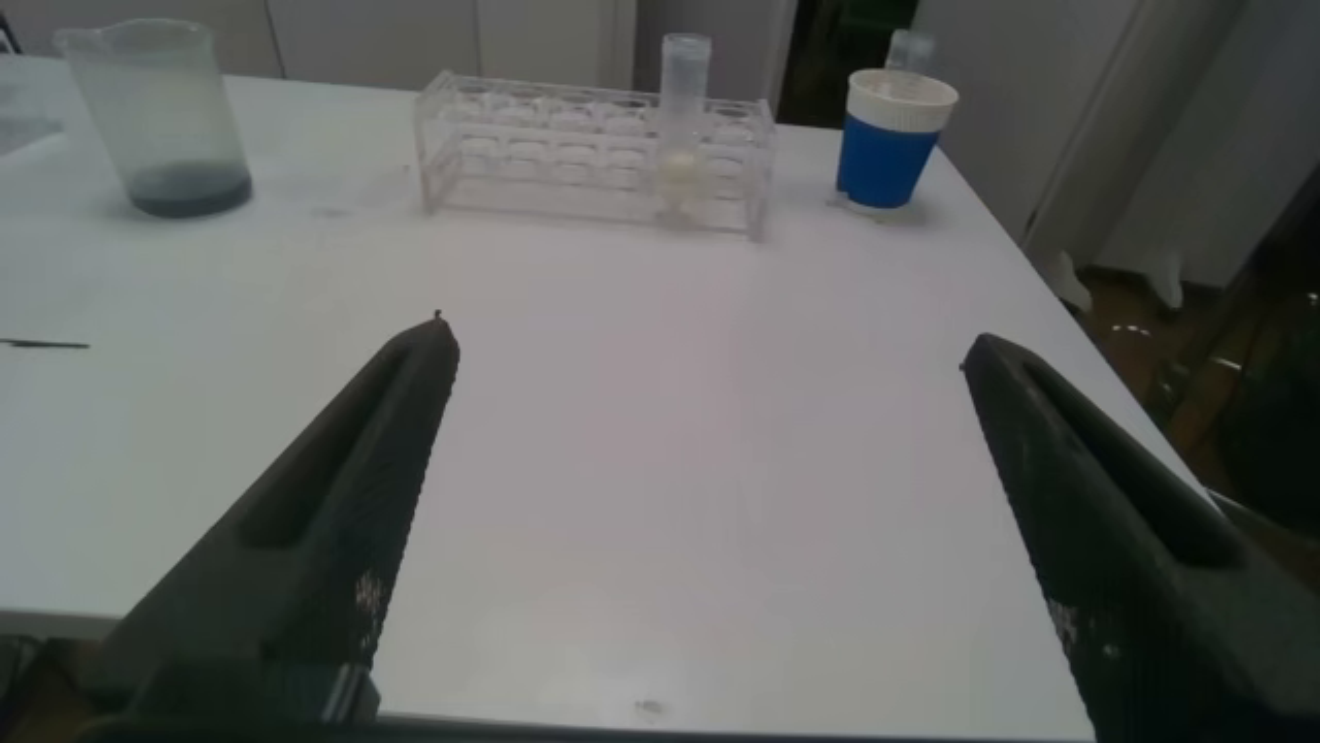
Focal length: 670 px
Q1. What depth would a depth sensor at the camera report for the cup @ [900, 102] (centimetres)?
A1. That's 45.4 cm.

Q2. I need the width of the cup @ [900, 102]. I need it in centimetres.
A2. 6.3 cm or so.

Q3. What would a ruler say the cup @ [900, 102] is, lengthwise (centimetres)?
A3. It comes to about 9.9 cm.

